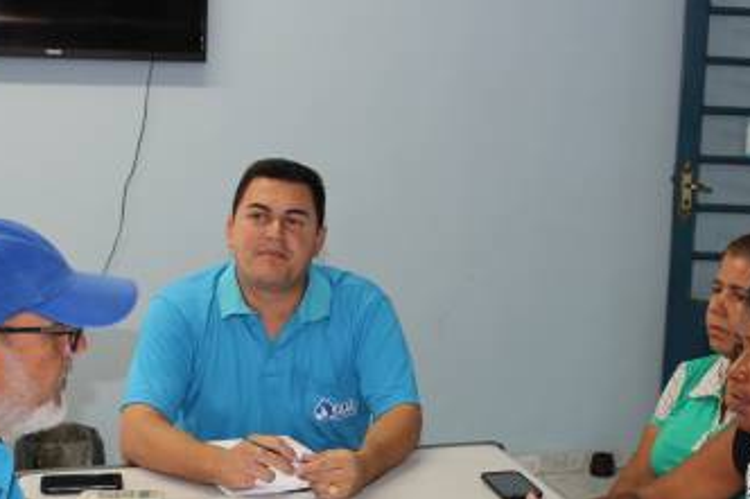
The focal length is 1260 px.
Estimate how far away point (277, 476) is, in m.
2.387
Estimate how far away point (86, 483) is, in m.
2.467
